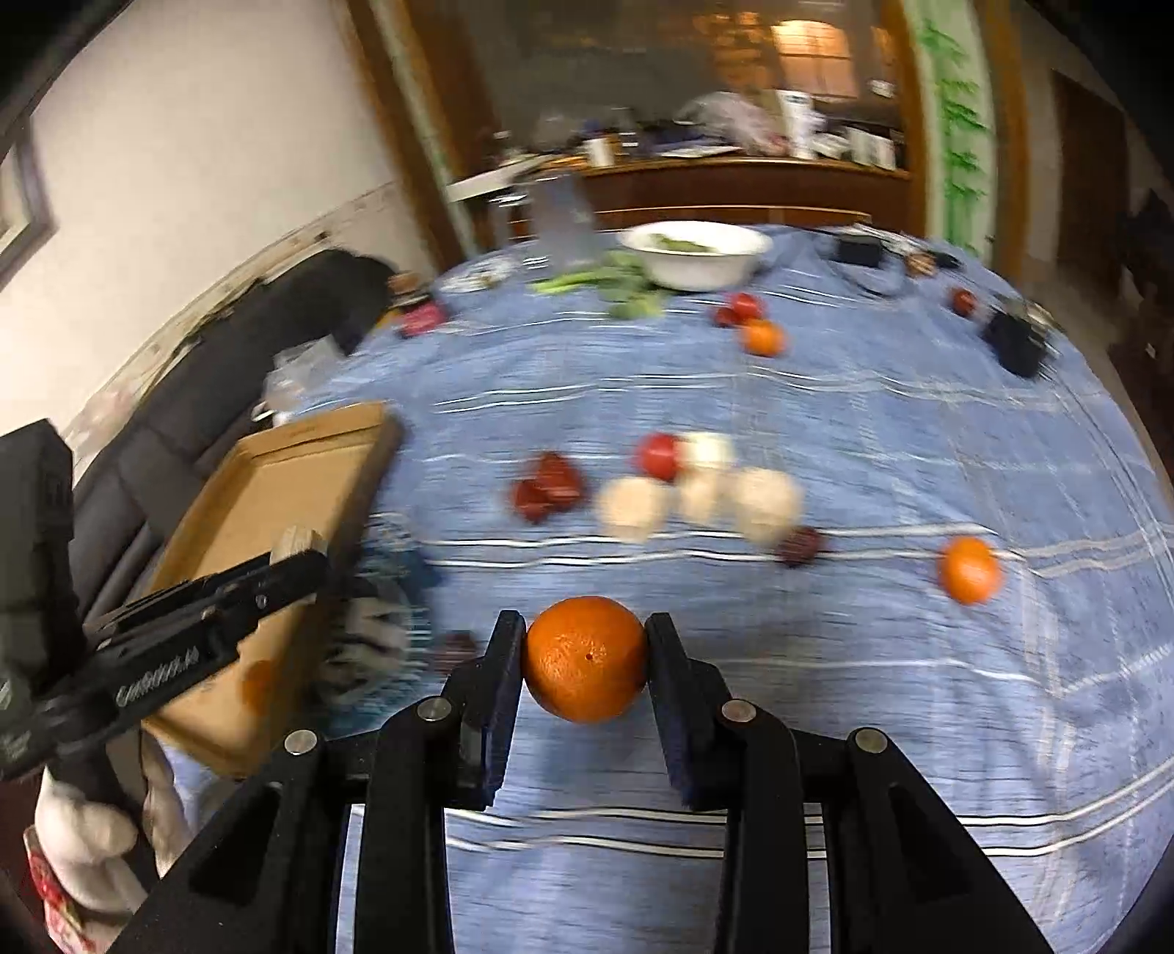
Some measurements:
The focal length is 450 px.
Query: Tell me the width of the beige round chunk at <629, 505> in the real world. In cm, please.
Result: 3.7 centimetres
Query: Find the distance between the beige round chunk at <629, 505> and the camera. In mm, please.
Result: 231 millimetres
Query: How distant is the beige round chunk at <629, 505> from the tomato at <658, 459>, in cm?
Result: 3.5 centimetres
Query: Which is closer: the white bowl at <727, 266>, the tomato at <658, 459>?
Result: The tomato
